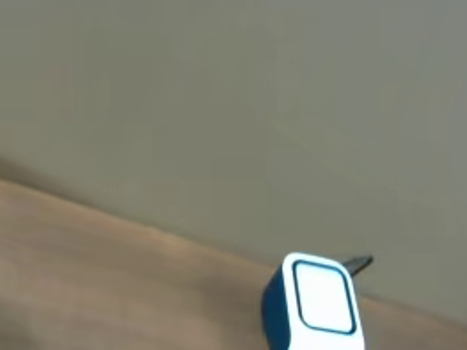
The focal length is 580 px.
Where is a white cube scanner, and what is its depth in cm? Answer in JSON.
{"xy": [313, 322], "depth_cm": 59.3}
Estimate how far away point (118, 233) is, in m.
0.71
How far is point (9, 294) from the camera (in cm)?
57.7
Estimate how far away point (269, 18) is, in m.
0.58
